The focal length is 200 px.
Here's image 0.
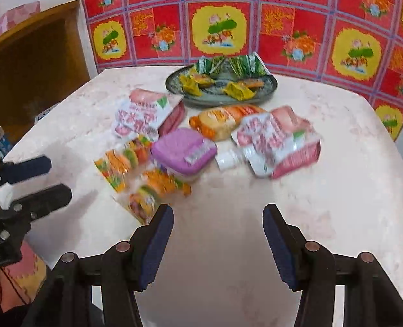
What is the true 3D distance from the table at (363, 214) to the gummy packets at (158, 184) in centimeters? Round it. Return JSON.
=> {"estimate_cm": 18}
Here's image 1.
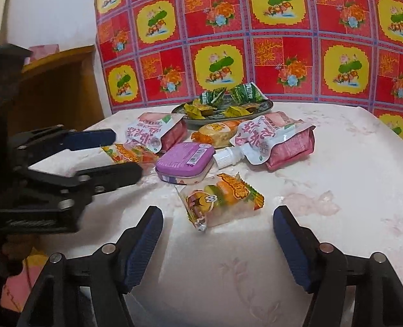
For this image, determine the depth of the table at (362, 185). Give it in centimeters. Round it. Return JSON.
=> {"estimate_cm": 12}
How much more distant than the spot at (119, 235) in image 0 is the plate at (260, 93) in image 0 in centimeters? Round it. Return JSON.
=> {"estimate_cm": 12}
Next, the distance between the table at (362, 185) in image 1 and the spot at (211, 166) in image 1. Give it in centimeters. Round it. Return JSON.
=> {"estimate_cm": 14}
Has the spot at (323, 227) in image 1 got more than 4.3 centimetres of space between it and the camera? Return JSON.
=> {"estimate": true}
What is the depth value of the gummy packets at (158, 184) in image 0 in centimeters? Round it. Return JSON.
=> {"estimate_cm": 15}
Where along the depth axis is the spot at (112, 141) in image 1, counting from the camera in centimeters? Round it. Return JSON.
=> {"estimate_cm": 19}
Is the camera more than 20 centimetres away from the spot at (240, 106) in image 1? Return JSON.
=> {"estimate": true}
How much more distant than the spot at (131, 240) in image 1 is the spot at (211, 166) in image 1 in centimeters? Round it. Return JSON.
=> {"estimate_cm": 11}
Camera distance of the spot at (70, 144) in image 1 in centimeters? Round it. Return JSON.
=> {"estimate_cm": 17}
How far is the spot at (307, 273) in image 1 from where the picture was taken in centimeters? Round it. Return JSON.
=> {"estimate_cm": 6}
